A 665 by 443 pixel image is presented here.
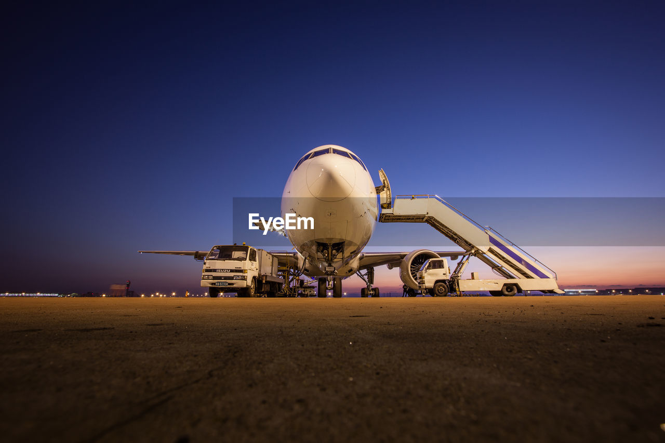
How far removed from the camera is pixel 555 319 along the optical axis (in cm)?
343

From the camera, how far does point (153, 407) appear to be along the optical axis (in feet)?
2.93

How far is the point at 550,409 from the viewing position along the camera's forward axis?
87 centimetres

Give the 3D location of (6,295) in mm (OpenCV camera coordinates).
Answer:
(-16527, 3766, 15078)

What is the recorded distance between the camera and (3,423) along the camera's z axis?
0.76 metres

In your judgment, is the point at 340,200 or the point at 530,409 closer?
the point at 530,409

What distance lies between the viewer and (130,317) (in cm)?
374

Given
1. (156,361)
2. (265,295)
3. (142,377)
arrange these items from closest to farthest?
(142,377) → (156,361) → (265,295)

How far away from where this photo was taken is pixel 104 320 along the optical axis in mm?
3387

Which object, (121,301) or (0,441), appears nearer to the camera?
(0,441)

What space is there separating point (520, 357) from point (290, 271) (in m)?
20.2

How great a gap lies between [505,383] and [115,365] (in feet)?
5.41

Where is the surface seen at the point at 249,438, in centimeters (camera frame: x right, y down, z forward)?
(-20, 52, 72)

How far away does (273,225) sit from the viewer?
10.8 m

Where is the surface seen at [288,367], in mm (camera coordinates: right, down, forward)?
(-204, 670, 1365)

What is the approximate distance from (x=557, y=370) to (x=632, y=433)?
23.6 inches

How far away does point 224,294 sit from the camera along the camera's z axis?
37.6 metres

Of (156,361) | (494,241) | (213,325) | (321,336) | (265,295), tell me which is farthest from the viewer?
(265,295)

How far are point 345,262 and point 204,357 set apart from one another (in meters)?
9.20

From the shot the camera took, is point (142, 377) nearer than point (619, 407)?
No

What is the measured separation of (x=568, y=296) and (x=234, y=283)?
15409 millimetres

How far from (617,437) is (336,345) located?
1381mm

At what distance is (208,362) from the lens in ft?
4.78
